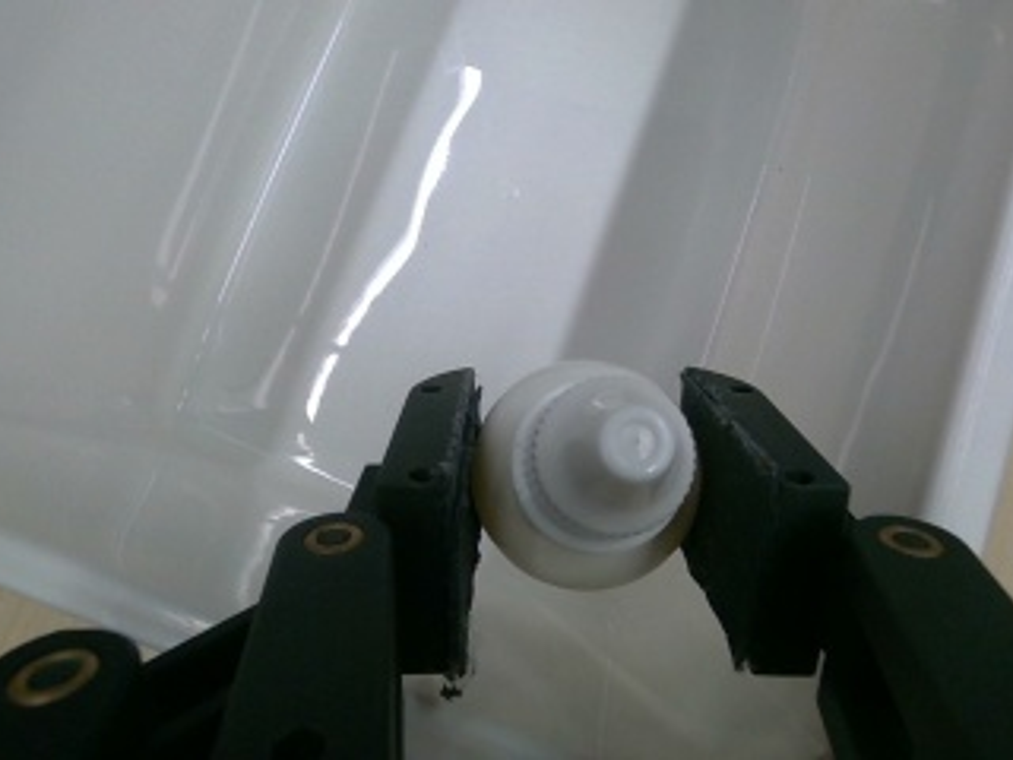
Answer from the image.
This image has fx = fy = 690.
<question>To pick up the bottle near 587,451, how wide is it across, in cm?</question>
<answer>3</answer>
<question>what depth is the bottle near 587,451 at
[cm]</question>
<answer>8</answer>
